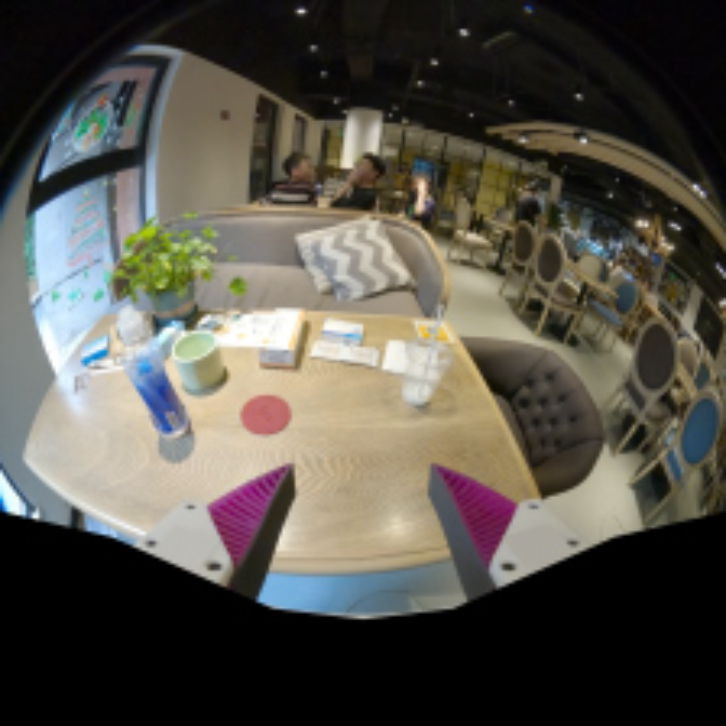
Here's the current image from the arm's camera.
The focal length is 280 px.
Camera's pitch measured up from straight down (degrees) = 51
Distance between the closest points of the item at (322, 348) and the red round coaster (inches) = 5.5
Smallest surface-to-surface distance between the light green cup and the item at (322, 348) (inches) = 7.6
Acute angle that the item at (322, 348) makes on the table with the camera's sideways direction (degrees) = 4
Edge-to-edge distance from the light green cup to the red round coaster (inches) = 3.1
